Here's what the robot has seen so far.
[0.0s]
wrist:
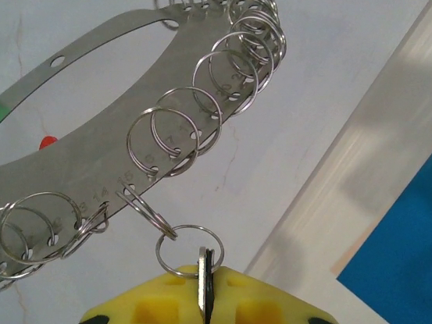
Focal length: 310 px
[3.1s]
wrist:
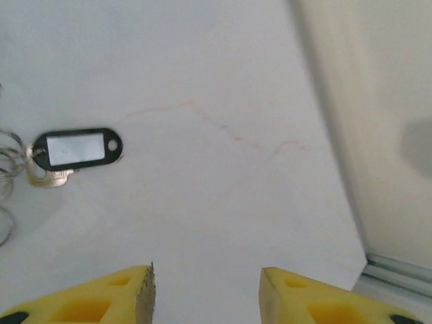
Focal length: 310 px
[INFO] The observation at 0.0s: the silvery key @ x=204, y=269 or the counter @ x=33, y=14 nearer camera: The silvery key
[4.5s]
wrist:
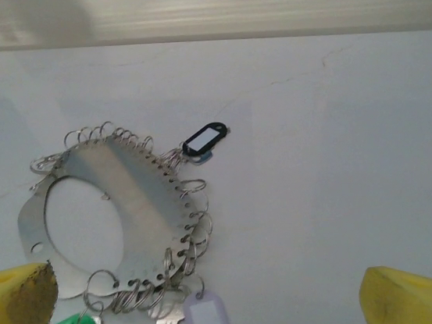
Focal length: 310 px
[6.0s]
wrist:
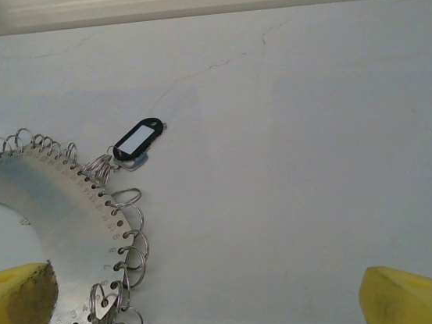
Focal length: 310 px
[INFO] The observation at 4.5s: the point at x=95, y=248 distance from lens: 204 millimetres
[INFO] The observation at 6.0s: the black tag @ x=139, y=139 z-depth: 236 millimetres
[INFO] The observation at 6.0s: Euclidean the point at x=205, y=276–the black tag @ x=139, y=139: 120 millimetres
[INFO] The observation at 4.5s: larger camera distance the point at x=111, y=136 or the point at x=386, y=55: The point at x=386, y=55
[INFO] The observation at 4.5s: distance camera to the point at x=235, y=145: 264 millimetres
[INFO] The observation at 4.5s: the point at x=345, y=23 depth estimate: 415 millimetres
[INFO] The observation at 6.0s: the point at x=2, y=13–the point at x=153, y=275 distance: 459 millimetres
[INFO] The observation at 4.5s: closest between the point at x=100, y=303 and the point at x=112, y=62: The point at x=100, y=303
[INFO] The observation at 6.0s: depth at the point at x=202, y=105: 260 millimetres
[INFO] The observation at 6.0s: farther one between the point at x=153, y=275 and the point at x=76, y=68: The point at x=76, y=68
